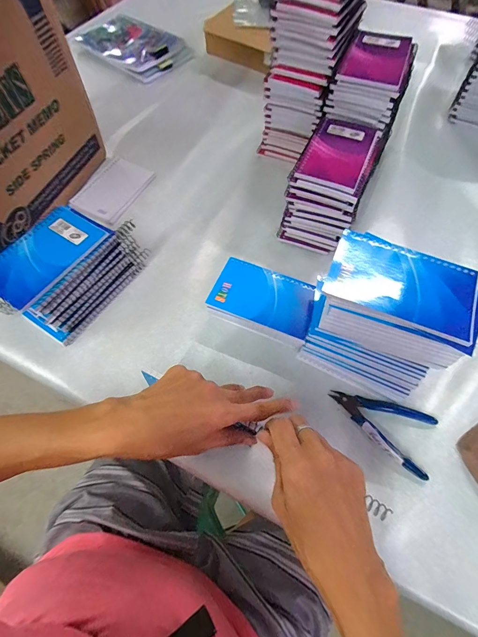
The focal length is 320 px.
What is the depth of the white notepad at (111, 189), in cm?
54.8
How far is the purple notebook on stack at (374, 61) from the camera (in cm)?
43.4
